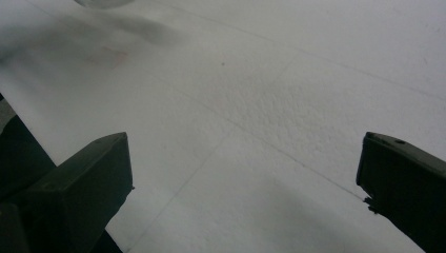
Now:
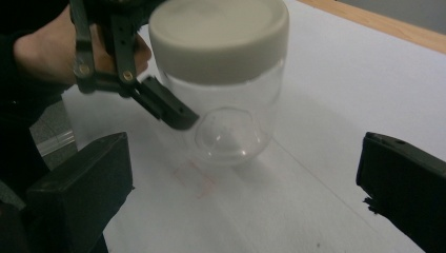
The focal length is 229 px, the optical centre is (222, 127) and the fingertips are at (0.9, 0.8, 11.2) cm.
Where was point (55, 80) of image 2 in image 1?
out of view
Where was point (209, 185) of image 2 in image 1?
[122, 56]
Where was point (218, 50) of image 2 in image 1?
out of view
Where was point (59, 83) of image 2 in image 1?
out of view
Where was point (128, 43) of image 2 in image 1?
out of view
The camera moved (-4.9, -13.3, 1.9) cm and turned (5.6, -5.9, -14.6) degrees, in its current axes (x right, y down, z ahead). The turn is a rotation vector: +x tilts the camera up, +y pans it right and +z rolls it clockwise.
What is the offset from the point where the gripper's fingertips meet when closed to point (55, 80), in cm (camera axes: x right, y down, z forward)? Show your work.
In image 1: out of view, so can't triangulate
Depth ≈ 21.6 cm
Right of the camera ≈ -15.9 cm
Down from the camera ≈ -4.4 cm
Offset = (right, down, depth) - fingertips = (-15.9, -4.4, 21.6) - (0.9, 0.8, 11.2) = (-16.8, -5.2, 10.4) cm
Between the fingers? no
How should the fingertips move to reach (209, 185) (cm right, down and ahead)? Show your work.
In image 1: (122, 56)
Lens distortion: small
Without the rotation = (122, 56) rotated by (-5.6, 5.9, 14.6) degrees = (168, 63)
Shift in y = 63 - 185 = -122 px
Pixels from centre = 63 - 127 = -64 px
Depth = (focal length × move down - pixels from centre × move ahead) / shift = (229 × (-13.3) - (-64) × 1.9) / (-122) = (-3045.7 - (-121.6)) / (-122) = -2924.1 / (-122) = 24.0 cm
Right of the camera = (x - centre x) × depth / focal length = (209 - 222) × 24.0 / 229 = -1.4 cm
Down from the camera = (y - centre y) × depth / focal length = (185 - 127) × 24.0 / 229 = 6.1 cm
Offset = (right, down, depth) - fingertips = (-1.4, 6.1, 24.0) - (0.9, 0.8, 11.2) = (-2.3, 5.3, 12.8) cm
Between the fingers? no
